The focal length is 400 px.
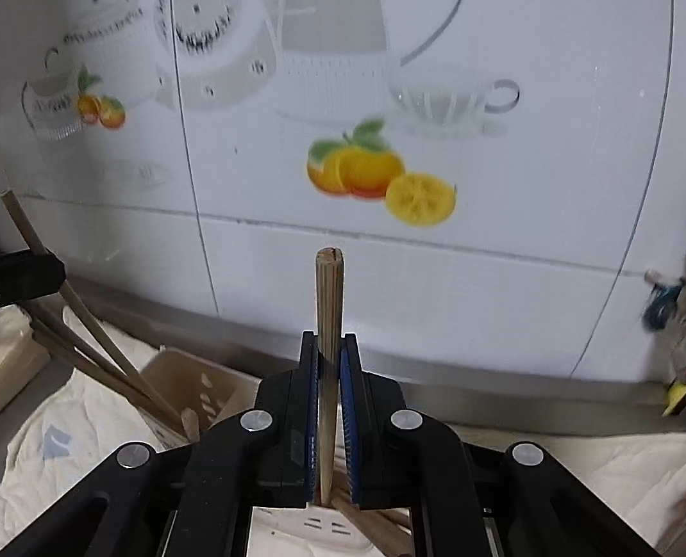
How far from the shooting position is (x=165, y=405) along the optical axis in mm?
258

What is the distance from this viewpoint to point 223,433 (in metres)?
0.07

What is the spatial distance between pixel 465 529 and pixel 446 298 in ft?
0.81

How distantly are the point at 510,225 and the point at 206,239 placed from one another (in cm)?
23.7

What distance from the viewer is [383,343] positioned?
0.33m

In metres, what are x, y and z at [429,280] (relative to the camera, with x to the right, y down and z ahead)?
(0.062, 0.002, 0.282)

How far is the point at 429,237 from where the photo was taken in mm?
263

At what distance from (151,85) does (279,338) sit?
241 mm

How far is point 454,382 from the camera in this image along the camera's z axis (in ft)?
1.01

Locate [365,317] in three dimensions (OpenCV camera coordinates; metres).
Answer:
(0.018, 0.032, 0.319)

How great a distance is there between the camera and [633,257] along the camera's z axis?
0.737ft

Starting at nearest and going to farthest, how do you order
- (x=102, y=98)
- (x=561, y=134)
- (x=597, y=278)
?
(x=561, y=134) < (x=597, y=278) < (x=102, y=98)

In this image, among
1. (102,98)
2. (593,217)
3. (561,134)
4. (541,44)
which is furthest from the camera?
(102,98)

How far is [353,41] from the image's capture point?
0.20 metres

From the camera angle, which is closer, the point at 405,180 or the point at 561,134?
the point at 561,134

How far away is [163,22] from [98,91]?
3.75 inches

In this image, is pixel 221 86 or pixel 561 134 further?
pixel 221 86

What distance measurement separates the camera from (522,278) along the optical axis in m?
0.26

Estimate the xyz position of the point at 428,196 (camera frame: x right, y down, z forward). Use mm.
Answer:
(55, -52, 246)

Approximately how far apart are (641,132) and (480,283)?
0.15 m

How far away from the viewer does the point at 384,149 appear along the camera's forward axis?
0.773ft

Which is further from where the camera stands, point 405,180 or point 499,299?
point 499,299

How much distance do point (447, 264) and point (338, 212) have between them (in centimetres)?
8.4
